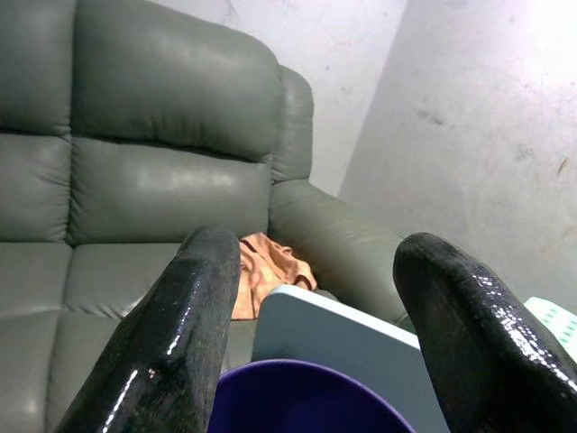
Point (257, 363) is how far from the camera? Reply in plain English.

Depth: 43.1 cm.

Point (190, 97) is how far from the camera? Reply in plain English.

Depth: 92.0 cm.

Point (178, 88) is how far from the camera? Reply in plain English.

Depth: 90.5 cm.

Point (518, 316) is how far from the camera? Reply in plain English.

Depth: 6.3 cm.

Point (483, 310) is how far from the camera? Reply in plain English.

Depth: 6.4 cm.

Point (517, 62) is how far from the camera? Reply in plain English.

Depth: 104.9 cm.

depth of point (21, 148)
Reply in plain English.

I'd estimate 83.2 cm.

